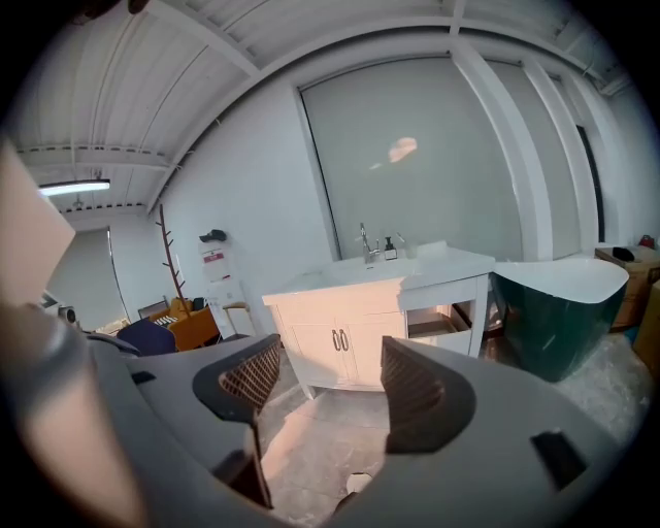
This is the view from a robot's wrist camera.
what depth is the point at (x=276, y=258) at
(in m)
It's about 1.291 metres away.
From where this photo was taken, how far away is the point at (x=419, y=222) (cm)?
I'd estimate 102.3 centimetres.
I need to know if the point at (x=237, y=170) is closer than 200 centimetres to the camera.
Yes
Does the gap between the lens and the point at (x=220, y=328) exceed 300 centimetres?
No
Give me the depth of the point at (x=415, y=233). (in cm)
It's 104.7 centimetres away.
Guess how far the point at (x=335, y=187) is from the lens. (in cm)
Estimated at 117.2 centimetres.
